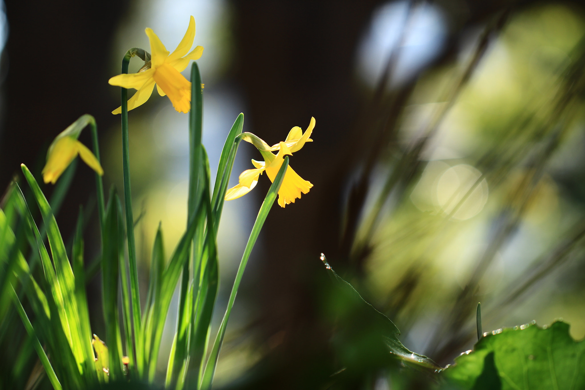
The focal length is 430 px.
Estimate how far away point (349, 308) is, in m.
0.14
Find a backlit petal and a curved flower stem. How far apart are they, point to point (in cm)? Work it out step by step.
Backlit petal: at (131, 79), depth ~ 21.3 cm
Curved flower stem: at (129, 205), depth ~ 21.7 cm
Difference in the image plane ~ 6.2 cm
Depth difference = 21.7 - 21.3 = 0.4 cm
Distance = sqrt(difference in the image plane**2 + depth difference**2) = sqrt(6.2**2 + 0.4**2) = 6.2 cm
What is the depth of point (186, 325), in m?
0.20
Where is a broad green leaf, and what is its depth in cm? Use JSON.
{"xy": [61, 273], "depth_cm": 20.9}
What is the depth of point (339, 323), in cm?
15.3
